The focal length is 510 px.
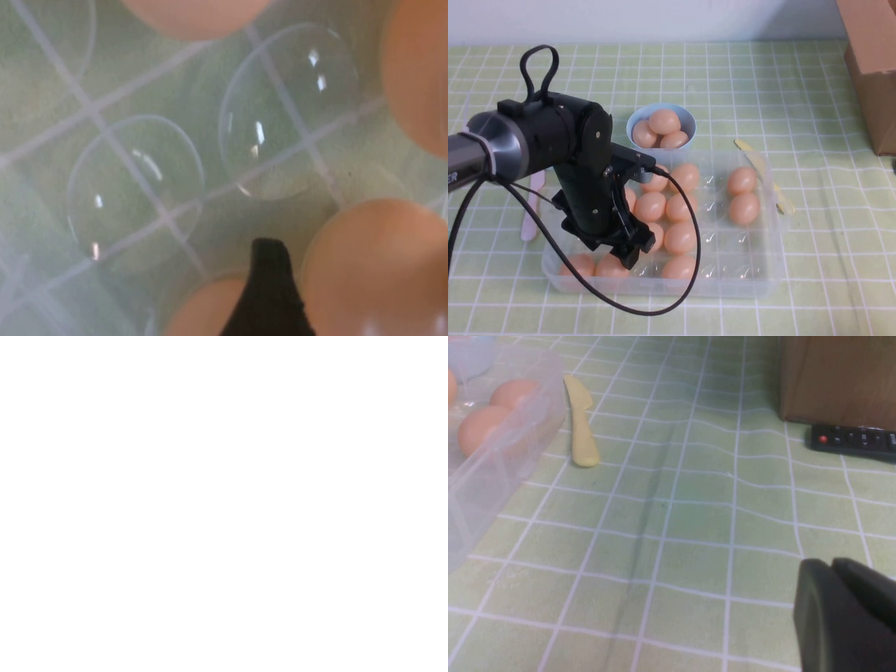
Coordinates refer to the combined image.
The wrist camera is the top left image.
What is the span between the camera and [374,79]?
0.14 meters

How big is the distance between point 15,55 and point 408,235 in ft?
0.35

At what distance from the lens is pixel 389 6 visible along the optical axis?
0.13 m

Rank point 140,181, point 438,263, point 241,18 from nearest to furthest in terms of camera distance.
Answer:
point 241,18 < point 438,263 < point 140,181

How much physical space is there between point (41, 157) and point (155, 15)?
0.06 m

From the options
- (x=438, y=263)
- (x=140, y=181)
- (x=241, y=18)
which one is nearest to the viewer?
(x=241, y=18)

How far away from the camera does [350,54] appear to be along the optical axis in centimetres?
13.7

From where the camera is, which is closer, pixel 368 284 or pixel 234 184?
pixel 368 284

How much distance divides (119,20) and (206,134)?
3.7 centimetres

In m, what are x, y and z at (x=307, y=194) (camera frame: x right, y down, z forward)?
(0.025, 0.008, 0.151)

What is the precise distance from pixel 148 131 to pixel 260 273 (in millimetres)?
58

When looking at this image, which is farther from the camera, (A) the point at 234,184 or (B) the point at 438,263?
(A) the point at 234,184

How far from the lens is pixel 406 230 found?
0.399 ft

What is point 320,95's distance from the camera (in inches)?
5.54

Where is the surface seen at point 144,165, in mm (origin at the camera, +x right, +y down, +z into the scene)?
(-22, -1, 143)

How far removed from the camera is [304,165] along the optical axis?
147mm

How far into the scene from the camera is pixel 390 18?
119 mm

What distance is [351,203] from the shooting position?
0.15 metres

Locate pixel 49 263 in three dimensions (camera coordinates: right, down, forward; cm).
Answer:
(-5.2, 2.8, 15.2)

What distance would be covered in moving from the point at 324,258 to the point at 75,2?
8.9cm

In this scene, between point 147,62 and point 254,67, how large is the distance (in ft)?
0.09

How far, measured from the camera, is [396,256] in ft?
0.39
